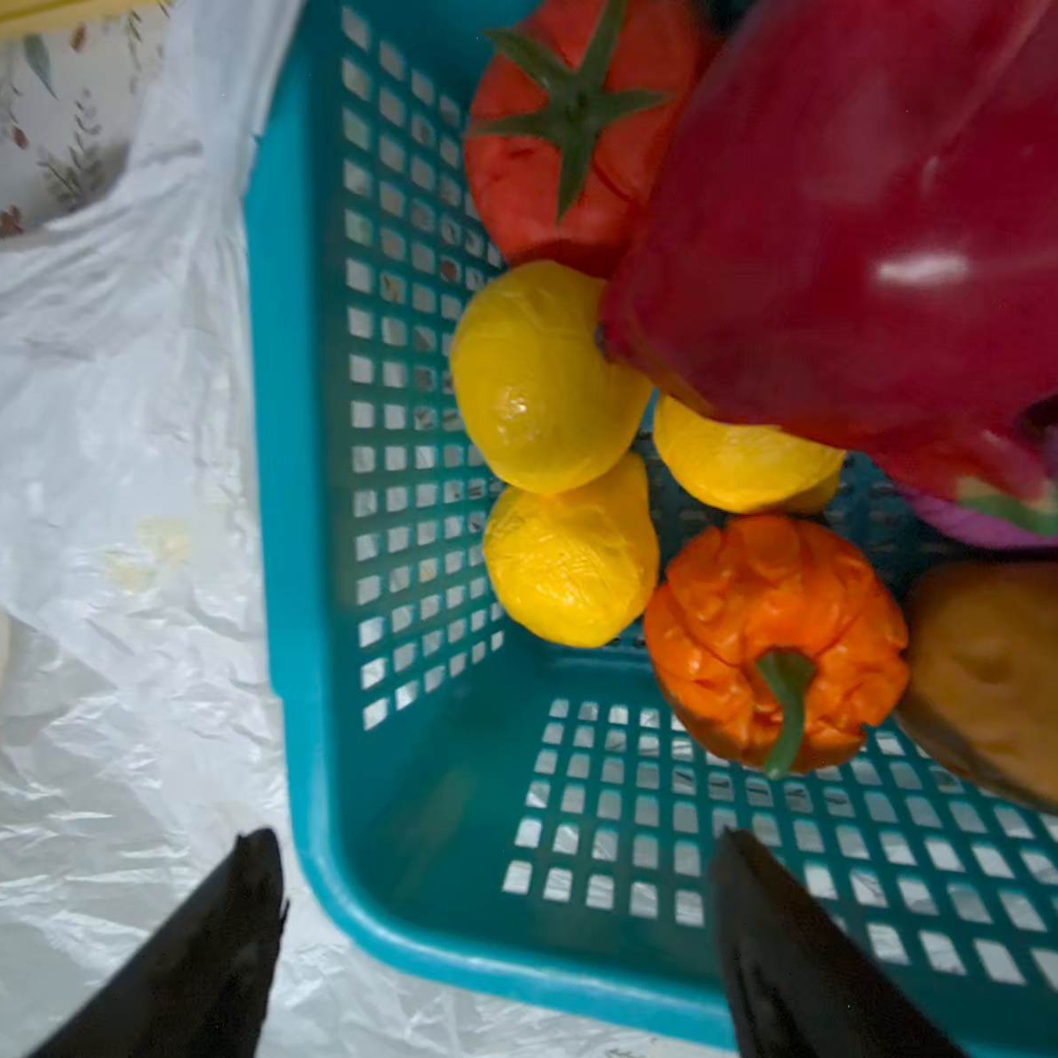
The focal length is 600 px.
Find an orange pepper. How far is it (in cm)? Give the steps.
Location: (771, 630)
Edge pixels: (675, 712), (877, 577)
Apparent size = √((877 − 675)² + (712 − 577)²) = 243 px
Actual size ≈ 6.4 cm
Depth = focal length × actual size ÷ apparent size = 600 × 6.4 ÷ 243 = 15.8 cm
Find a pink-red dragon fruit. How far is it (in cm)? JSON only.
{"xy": [929, 260], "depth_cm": 8.2}
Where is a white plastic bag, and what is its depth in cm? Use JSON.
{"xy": [66, 418], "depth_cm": 16.3}
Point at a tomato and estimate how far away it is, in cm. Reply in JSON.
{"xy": [559, 157], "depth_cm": 15.4}
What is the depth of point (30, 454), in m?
0.173
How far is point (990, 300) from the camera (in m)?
0.084
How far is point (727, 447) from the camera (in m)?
0.166
